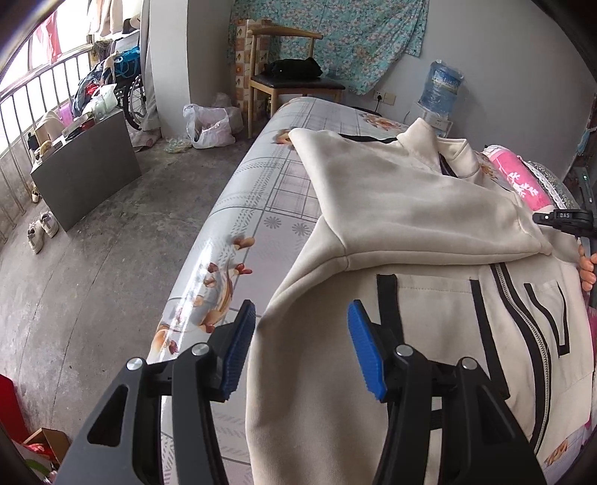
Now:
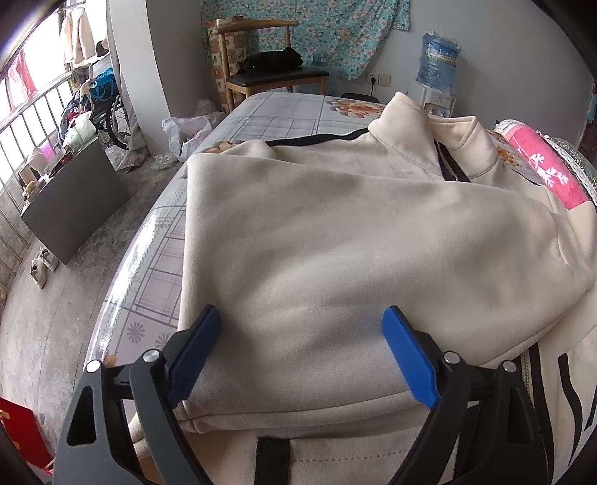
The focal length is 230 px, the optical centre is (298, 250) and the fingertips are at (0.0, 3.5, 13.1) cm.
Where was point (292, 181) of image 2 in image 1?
[363, 157]
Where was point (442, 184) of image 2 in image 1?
[442, 176]
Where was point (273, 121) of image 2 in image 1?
[327, 121]
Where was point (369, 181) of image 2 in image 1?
[402, 167]
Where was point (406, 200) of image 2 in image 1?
[422, 180]
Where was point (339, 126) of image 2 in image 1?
[374, 134]
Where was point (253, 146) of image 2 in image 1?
[330, 133]
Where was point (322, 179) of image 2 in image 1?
[377, 160]
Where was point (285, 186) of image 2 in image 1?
[359, 159]
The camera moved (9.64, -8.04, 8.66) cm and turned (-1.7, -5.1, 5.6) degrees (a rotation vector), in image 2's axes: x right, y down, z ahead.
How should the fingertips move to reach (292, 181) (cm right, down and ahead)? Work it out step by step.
In image 1: (363, 157)
Lens distortion: too large to triangulate
Depth ≈ 14.5 cm
Right of the camera ≈ -0.4 cm
Down from the camera ≈ -4.5 cm
Offset = (right, down, depth) - fingertips = (-0.4, -4.5, 14.5) - (0.0, 3.5, 13.1) = (-0.4, -8.0, 1.4) cm
Between the fingers? no
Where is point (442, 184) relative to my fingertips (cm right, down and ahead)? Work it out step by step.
In image 1: (442, 176)
Lens distortion: too large to triangulate
Depth ≈ 15.4 cm
Right of the camera ≈ 11.7 cm
Down from the camera ≈ -5.4 cm
Offset = (right, down, depth) - fingertips = (11.7, -5.4, 15.4) - (0.0, 3.5, 13.1) = (11.7, -8.9, 2.3) cm
Between the fingers? no
